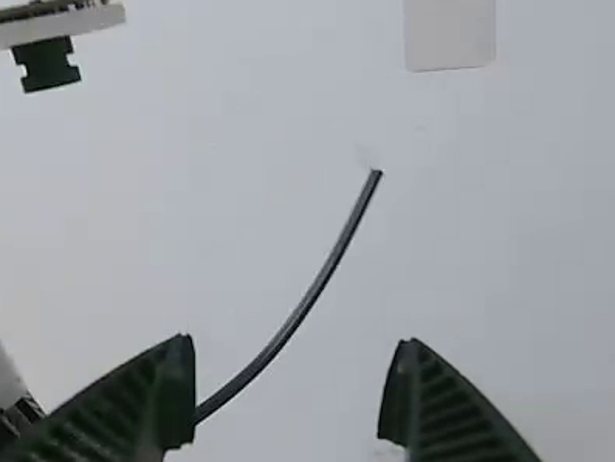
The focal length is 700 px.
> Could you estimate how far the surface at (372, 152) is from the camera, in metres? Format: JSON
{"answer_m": 0.458}
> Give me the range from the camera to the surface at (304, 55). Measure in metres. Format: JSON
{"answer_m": 0.464}
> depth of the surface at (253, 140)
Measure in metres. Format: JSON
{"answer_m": 0.481}
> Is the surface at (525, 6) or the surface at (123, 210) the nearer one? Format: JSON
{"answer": "surface at (525, 6)"}
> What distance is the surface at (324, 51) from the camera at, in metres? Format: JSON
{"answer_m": 0.460}
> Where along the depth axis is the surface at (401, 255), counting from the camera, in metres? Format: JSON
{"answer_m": 0.459}
